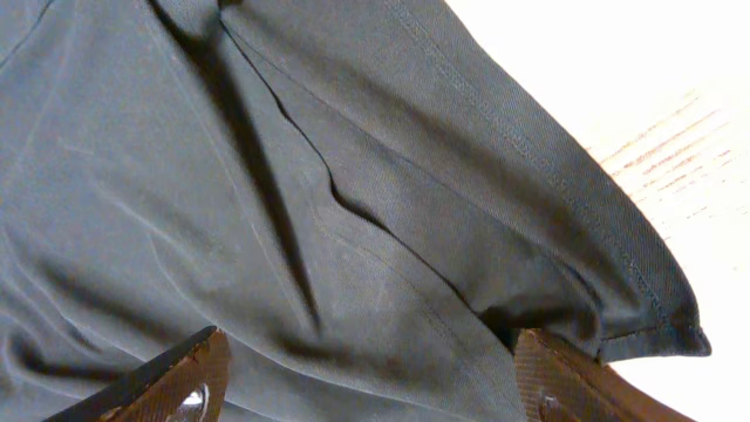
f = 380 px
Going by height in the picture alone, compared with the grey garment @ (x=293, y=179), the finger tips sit lower.
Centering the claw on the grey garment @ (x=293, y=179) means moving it 4.3cm to the left and 0.0cm up.
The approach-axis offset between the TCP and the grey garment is 12.1cm.
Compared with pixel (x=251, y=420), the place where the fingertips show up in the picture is higher.
